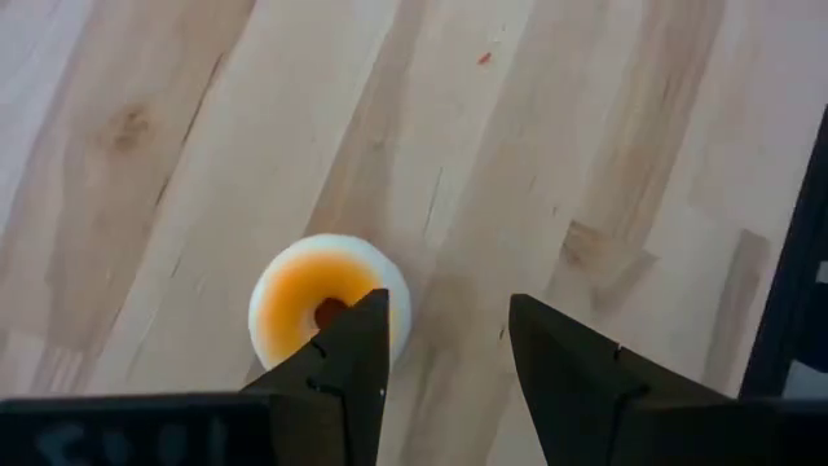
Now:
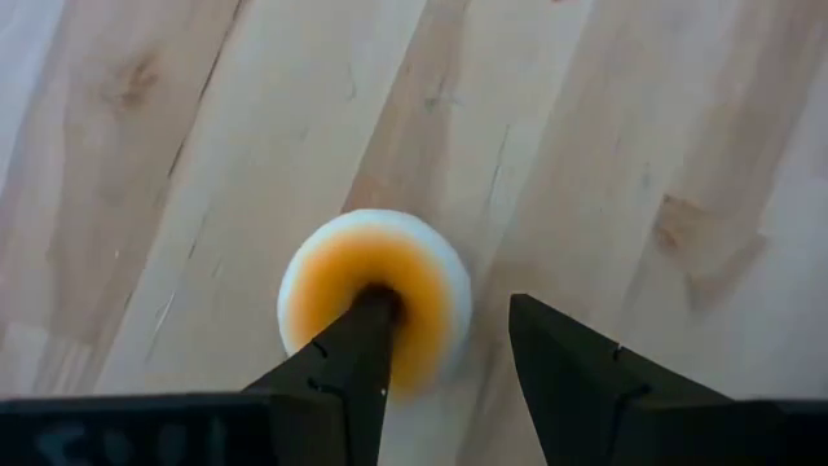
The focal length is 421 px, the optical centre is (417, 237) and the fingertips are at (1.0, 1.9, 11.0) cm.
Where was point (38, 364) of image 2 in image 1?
[35, 368]
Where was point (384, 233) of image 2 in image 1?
[341, 254]
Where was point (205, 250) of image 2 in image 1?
[185, 272]
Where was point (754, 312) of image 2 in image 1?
[645, 318]
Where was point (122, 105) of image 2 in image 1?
[115, 147]
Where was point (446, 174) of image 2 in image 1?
[391, 205]
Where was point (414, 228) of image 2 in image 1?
[365, 250]
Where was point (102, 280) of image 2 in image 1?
[95, 296]
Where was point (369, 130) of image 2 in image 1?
[326, 169]
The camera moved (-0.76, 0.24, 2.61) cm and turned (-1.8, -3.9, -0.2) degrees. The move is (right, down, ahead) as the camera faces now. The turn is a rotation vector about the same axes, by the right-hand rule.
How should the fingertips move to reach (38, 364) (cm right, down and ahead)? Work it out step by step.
Same point in image 1: (35, 368)
Lens distortion: small
Corrected for the turn = (35, 368) rotated by (1.8, 3.9, 0.2) degrees = (87, 346)
Shift in x = 87 - 38 = 49 px
Pixels from centre = 87 - 417 = -330 px
Depth = (focal length * move right - pixels from centre * move ahead) / shift = (421 * (-0.76) - (-330) * 2.61) / 49 = (-319.96 - (-861.3)) / 49 = 541.34 / 49 = 11.0 cm
Right of the camera ~ -10.1 cm
Down from the camera ~ 3.4 cm
From the fingertips = (right, down, depth) - fingertips = (-10.1, 3.4, 11.0) - (1.0, 1.9, 11.0) = (-11.1, 1.5, 0.0) cm
Is that point where the fingertips would close? no
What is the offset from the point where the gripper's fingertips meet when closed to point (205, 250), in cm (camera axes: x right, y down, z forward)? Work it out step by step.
Same point in image 1: (185, 272)
Lens distortion: small
Corrected for the turn = (185, 272) rotated by (1.8, 3.9, 0.2) degrees = (221, 257)
Shift in x = 221 - 205 = 16 px
Pixels from centre = 221 - 417 = -196 px
Depth = (focal length * move right - pixels from centre * move ahead) / shift = (421 * (-0.76) - (-196) * 2.61) / 16 = (-319.96 - (-511.56)) / 16 = 191.6 / 16 = 12.0 cm
Right of the camera = (x - centre x) * depth / focal length = (205 - 417) * 12.0 / 421 = -6.0 cm
Down from the camera = (y - centre y) * depth / focal length = (250 - 237) * 12.0 / 421 = 0.4 cm
From the fingertips = (right, down, depth) - fingertips = (-6.0, 0.4, 12.0) - (1.0, 1.9, 11.0) = (-7.0, -1.5, 1.0) cm
Is that point where the fingertips would close? no
